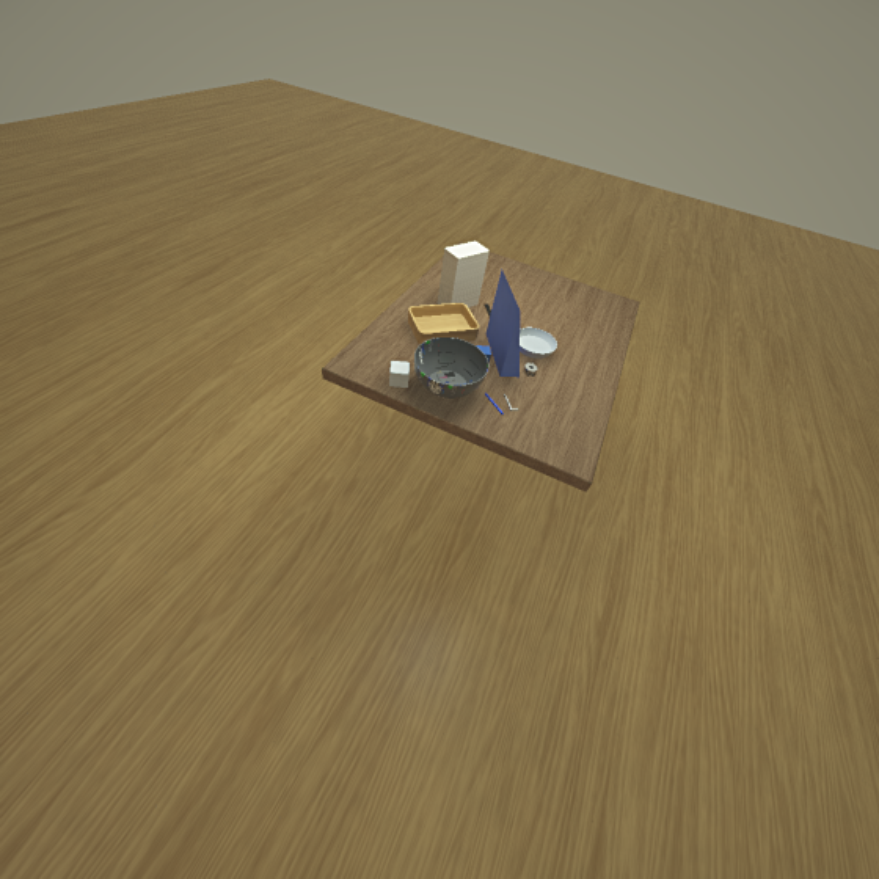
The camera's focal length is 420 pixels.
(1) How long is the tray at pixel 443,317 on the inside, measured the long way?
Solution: ~13.4 cm
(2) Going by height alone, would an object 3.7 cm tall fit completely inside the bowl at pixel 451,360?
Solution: yep
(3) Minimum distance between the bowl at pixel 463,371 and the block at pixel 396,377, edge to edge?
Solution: ~1.1 cm
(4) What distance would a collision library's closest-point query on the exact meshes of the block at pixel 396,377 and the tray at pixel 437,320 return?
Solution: ~10.9 cm
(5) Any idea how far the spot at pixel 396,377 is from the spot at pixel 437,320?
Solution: ~25.0 cm
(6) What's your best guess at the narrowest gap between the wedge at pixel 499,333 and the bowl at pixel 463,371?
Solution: ~4.8 cm
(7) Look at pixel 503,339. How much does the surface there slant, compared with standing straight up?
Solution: ~1 deg
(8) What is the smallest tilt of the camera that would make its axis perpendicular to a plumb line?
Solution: ~49 deg
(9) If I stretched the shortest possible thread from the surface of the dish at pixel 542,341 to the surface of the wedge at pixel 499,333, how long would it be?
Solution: ~1.6 cm
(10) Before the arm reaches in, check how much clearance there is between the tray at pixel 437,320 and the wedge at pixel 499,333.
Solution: ~2.5 cm
